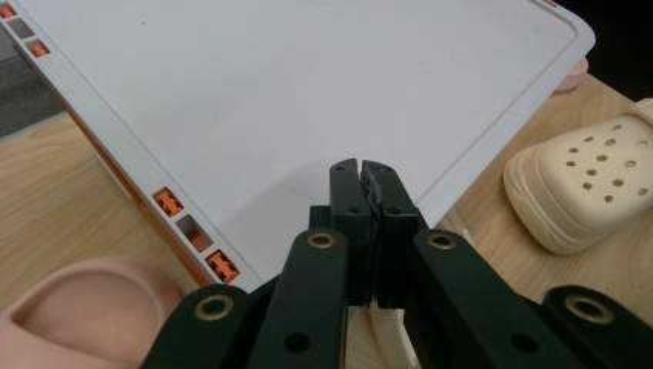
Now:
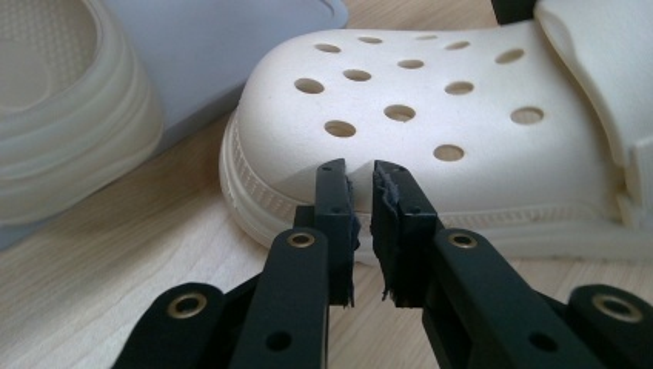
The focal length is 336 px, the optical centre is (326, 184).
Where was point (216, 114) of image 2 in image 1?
hidden
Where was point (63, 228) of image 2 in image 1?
hidden
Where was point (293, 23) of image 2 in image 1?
hidden
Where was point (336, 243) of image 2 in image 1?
on the gripper
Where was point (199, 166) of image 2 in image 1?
hidden
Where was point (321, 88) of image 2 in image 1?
hidden
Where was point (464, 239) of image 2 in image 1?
on the gripper
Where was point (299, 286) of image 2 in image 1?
on the gripper
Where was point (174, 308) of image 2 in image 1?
on the gripper
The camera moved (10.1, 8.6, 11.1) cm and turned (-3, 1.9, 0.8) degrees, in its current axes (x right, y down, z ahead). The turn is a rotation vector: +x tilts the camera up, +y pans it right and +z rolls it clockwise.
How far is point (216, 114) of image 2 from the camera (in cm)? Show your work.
Same point in image 1: hidden, so can't triangulate
Depth by eye ≈ 17.4 cm
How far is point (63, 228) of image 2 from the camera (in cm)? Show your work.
Same point in image 1: hidden, so can't triangulate
Depth by eye ≈ 13.9 cm
